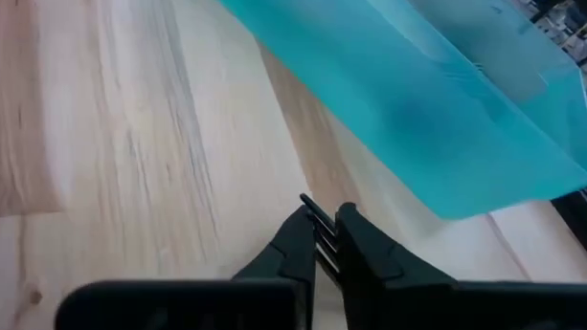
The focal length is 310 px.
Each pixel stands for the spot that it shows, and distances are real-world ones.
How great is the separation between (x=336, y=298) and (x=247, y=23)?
0.16 m

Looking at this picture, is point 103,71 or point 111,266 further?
point 103,71

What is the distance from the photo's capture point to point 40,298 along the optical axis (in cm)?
8.7

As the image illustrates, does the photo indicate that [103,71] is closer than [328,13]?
Yes

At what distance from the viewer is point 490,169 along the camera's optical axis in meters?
0.15

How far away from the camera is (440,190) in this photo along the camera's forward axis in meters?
0.18

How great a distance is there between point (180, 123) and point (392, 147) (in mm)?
114

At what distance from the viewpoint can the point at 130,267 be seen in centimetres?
10.1

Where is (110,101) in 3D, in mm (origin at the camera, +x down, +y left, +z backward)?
(-26, 75, -127)

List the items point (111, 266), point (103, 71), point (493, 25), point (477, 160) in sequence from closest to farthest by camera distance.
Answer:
1. point (111, 266)
2. point (103, 71)
3. point (477, 160)
4. point (493, 25)

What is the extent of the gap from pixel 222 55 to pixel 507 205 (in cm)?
17.2

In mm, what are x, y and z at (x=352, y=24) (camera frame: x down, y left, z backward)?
(-69, -29, -152)

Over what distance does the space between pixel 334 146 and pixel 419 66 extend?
5.9 centimetres

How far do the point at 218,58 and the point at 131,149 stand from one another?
72 millimetres

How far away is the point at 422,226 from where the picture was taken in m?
0.17

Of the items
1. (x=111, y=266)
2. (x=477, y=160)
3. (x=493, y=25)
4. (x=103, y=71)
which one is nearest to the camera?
(x=111, y=266)

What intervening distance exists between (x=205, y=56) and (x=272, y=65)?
40 millimetres

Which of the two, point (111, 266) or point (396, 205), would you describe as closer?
point (111, 266)

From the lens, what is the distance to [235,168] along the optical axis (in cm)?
13.8

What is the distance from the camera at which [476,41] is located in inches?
10.92

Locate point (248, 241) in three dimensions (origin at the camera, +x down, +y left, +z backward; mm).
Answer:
(31, 18, -124)

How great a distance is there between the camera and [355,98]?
0.17 meters

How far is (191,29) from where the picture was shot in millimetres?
168
